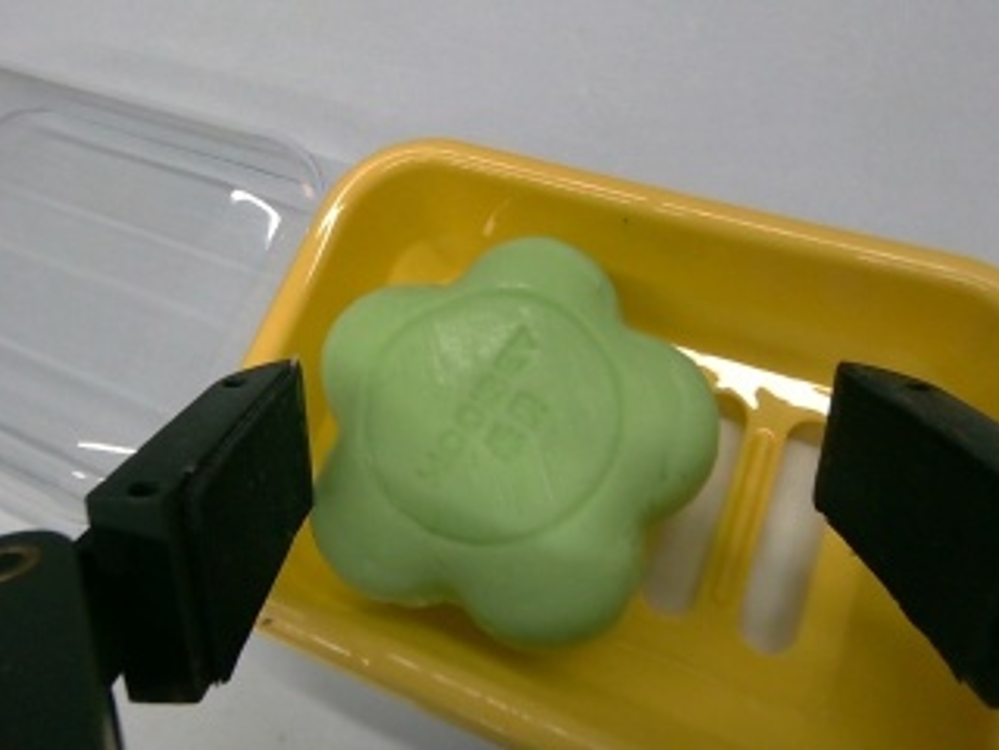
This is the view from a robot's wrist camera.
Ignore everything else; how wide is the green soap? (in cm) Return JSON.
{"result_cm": 5.9}

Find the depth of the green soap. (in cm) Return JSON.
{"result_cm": 9.8}

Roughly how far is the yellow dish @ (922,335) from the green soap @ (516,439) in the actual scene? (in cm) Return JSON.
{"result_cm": 7.3}

